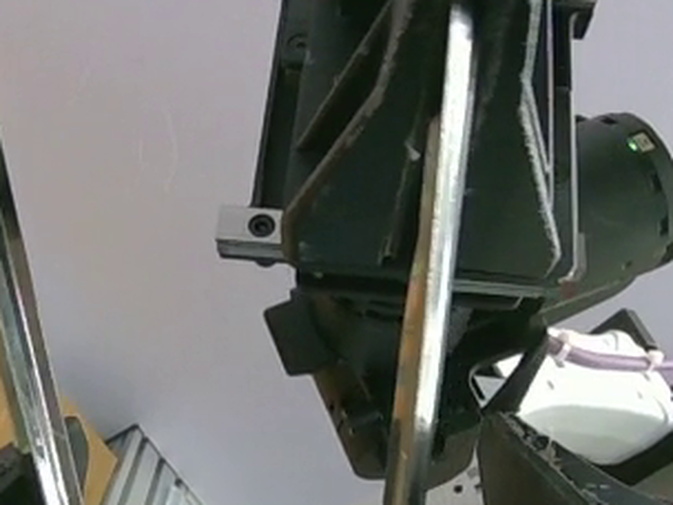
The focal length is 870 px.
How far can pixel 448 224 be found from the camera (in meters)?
0.138

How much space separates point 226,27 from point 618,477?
489mm

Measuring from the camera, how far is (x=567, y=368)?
1.418 feet

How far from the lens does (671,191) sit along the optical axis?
0.289 meters

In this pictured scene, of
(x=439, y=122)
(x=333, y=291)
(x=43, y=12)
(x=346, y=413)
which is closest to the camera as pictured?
(x=439, y=122)

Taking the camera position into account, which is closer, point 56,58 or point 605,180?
point 605,180

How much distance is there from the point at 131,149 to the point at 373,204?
2.147 feet

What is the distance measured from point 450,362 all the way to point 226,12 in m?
0.524

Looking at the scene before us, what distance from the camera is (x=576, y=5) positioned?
231 millimetres

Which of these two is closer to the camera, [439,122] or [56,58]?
[439,122]

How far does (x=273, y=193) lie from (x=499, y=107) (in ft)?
0.238

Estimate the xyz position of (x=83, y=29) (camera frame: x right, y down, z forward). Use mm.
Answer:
(-218, -190, 749)

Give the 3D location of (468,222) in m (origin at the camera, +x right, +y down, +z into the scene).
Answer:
(0.025, -0.005, 0.167)

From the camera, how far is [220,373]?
0.861m

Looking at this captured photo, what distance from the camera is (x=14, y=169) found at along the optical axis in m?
0.781

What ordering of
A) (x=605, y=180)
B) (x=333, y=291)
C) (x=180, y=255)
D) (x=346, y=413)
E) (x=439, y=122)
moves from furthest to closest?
(x=180, y=255) > (x=346, y=413) > (x=605, y=180) > (x=333, y=291) > (x=439, y=122)

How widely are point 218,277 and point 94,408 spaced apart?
19.4cm

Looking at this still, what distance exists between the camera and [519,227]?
0.556 feet

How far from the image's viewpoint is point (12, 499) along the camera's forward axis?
109mm

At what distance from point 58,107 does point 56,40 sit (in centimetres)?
5.6

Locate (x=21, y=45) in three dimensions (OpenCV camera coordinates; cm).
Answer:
(-27.3, -17.8, 74.9)

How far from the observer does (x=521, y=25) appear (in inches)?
4.93

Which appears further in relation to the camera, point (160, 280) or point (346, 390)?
point (160, 280)
